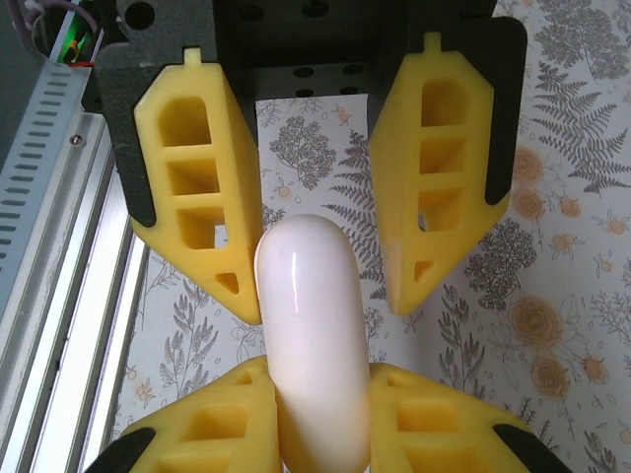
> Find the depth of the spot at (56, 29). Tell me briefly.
Roughly 375 mm from the viewpoint.
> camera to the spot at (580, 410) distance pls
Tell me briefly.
Roughly 284 mm from the viewpoint.
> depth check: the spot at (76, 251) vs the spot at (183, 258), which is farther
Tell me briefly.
the spot at (76, 251)
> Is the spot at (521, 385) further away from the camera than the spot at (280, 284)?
Yes
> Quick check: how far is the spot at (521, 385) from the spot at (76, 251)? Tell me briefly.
My estimate is 354 mm.
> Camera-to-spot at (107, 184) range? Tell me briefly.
Around 318 mm.
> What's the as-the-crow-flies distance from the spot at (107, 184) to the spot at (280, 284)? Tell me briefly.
About 299 mm, straight-line.
